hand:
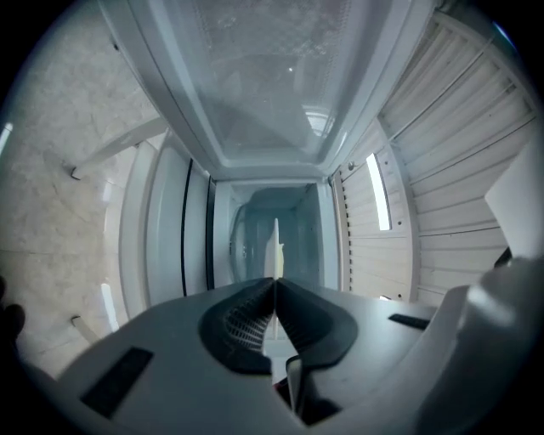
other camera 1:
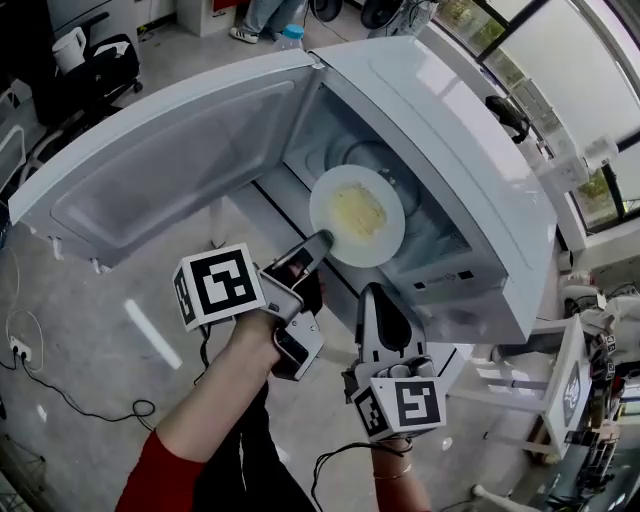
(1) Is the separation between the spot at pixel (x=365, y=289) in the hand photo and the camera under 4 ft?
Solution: No
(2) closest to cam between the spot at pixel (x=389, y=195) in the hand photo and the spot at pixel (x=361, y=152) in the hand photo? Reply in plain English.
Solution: The spot at pixel (x=389, y=195) in the hand photo, it seems.
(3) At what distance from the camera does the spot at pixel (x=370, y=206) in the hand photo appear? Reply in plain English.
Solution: It's about 6.8 ft away.
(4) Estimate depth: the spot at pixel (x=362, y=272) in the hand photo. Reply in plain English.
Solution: Roughly 7.4 ft from the viewpoint.
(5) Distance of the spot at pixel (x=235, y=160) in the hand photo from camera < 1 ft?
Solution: Yes
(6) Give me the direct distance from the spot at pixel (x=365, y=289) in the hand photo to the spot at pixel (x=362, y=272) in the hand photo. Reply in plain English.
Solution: They're about 1.2 ft apart.
